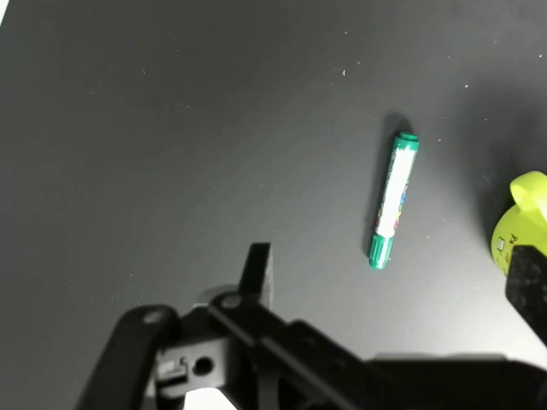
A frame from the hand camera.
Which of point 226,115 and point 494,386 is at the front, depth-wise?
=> point 494,386
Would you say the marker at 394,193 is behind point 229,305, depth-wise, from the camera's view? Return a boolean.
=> true
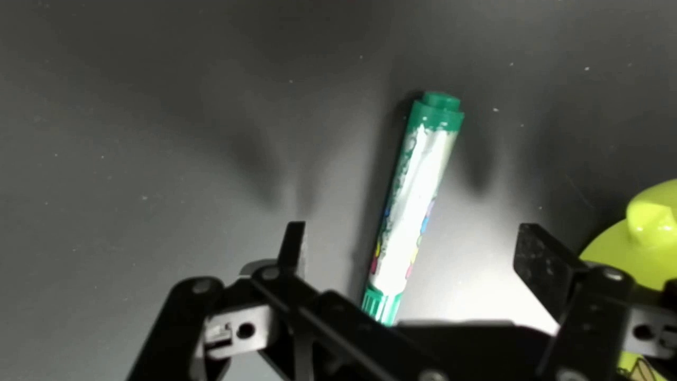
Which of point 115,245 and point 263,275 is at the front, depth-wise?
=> point 263,275
